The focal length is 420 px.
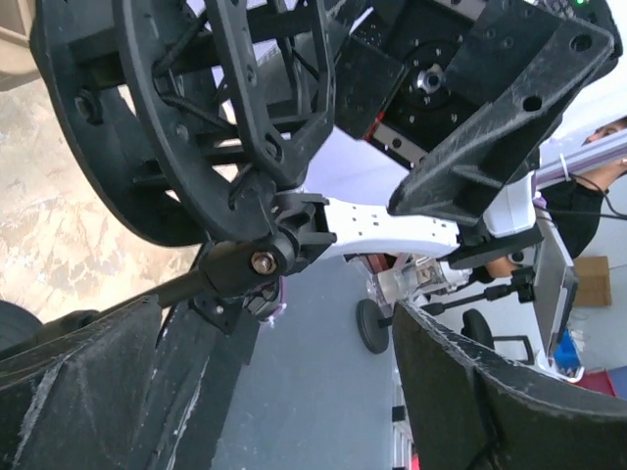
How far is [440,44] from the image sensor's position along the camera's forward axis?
0.224m

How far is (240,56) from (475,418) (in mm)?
90

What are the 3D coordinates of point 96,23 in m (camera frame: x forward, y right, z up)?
(0.104, -0.055, 0.053)

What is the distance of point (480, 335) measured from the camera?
2.268 m

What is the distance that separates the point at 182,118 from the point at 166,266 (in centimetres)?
40.0

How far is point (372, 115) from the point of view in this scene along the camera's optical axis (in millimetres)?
239

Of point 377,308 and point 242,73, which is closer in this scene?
point 242,73

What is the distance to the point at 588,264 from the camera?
8.747ft

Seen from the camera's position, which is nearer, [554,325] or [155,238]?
[155,238]

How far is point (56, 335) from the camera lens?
215 mm

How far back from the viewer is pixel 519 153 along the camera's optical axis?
0.656ft

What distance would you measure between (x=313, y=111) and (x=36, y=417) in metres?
0.118

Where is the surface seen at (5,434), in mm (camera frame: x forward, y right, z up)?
(66, -50, -32)

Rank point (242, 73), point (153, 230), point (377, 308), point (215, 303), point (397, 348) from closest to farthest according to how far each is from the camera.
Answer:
point (242, 73)
point (153, 230)
point (397, 348)
point (215, 303)
point (377, 308)

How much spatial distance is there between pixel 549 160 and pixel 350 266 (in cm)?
40.2

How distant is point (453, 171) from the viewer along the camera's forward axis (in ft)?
0.601

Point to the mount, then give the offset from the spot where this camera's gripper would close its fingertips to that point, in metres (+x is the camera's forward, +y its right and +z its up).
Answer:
(201, 127), offset (-0.044, -0.015, 0.052)

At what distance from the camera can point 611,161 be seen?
2.175 feet
